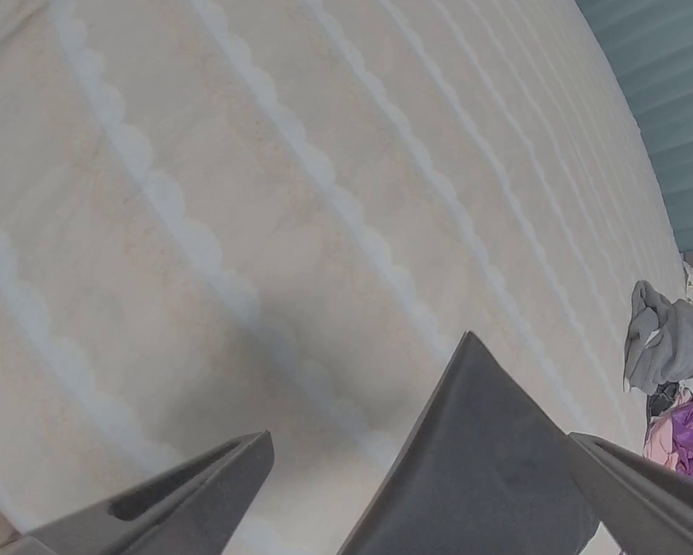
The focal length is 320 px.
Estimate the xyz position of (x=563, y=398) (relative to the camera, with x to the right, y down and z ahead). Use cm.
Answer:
(21.5, 12.4, 26.0)

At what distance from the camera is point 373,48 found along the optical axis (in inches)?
8.23

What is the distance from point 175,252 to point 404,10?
0.272 meters

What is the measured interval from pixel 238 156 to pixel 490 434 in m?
0.231

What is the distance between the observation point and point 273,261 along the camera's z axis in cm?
16.0

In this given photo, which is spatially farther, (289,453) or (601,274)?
(601,274)

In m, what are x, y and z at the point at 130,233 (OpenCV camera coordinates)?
(-0.096, -0.019, 0.132)

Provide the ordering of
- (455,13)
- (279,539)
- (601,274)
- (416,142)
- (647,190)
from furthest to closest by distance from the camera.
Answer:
(647,190), (601,274), (455,13), (416,142), (279,539)

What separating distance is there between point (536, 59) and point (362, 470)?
52.8cm

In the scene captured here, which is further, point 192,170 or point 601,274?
point 601,274

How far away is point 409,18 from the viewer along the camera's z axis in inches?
9.20

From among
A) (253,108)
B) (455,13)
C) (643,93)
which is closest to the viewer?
(253,108)

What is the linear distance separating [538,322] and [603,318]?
0.583 ft

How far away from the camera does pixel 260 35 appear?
17.1 cm

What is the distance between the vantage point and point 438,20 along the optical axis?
253 mm

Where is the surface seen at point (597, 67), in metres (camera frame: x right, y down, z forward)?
(0.620, -0.572, 0.572)

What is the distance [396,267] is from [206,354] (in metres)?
0.114

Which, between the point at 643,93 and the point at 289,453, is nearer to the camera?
the point at 289,453

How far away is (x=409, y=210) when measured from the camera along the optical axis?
0.664ft

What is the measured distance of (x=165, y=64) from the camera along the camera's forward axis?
145 millimetres

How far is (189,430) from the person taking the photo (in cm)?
12.9

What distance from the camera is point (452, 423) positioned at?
0.587 feet
